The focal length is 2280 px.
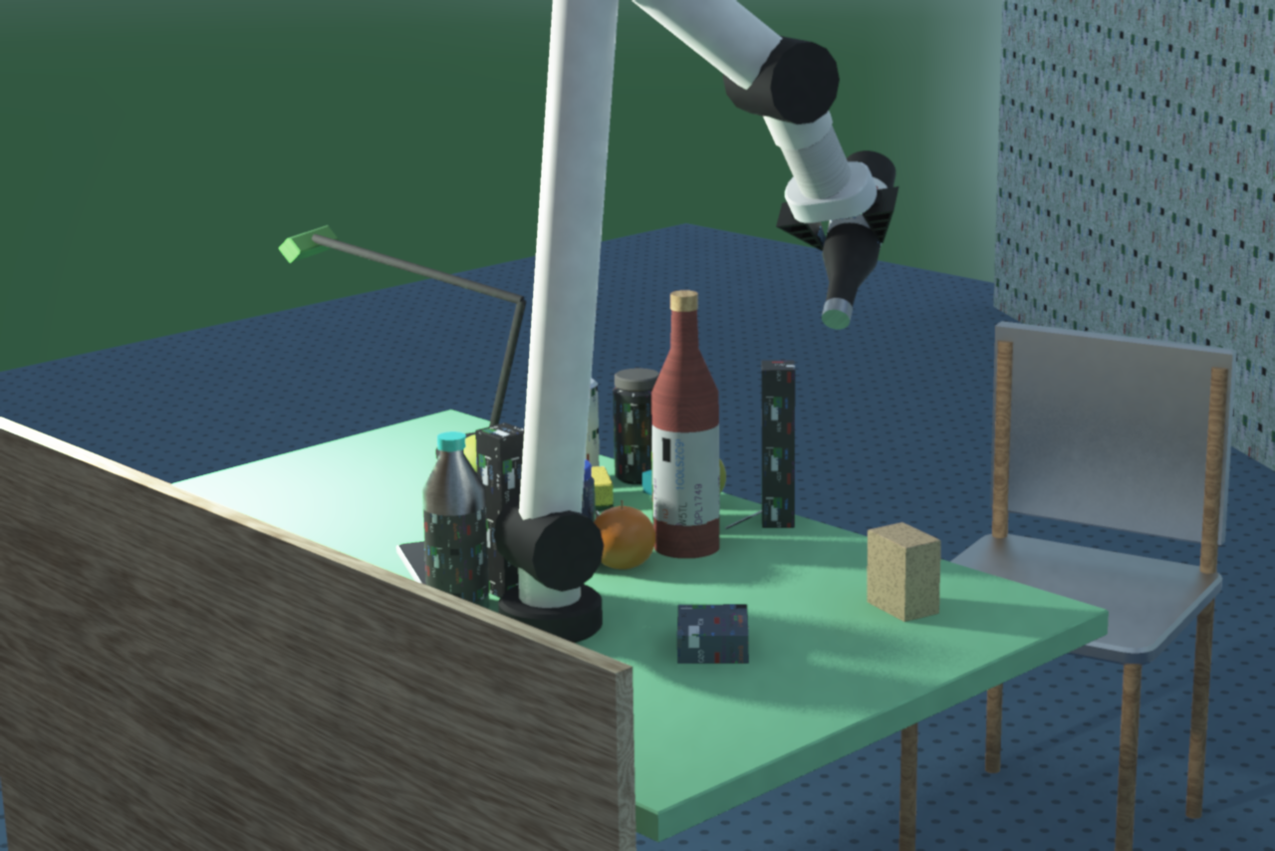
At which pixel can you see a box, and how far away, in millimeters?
[903, 571], 2387 millimeters

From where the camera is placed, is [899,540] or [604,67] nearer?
[604,67]

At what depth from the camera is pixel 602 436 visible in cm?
626.4

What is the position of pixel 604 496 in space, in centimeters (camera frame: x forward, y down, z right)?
(275.7, 8.6, -4.0)

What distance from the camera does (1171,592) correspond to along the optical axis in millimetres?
3802

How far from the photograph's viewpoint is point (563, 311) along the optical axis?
2.285 m

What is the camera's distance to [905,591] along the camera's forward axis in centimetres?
239.2

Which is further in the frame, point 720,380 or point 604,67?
point 720,380

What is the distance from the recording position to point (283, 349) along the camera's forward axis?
23.707ft

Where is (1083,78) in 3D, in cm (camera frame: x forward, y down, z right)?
(678.3, -103.3, 132.6)

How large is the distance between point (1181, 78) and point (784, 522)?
152.55 inches

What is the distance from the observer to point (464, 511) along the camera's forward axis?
2.404 meters

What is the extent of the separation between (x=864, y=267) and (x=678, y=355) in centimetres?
24.5

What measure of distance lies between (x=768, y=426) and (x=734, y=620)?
385 mm

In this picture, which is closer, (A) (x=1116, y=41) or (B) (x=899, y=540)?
(B) (x=899, y=540)

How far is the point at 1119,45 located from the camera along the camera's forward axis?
653.4 centimetres

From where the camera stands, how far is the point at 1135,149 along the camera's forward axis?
6493mm

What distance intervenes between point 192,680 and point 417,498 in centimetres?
48.5
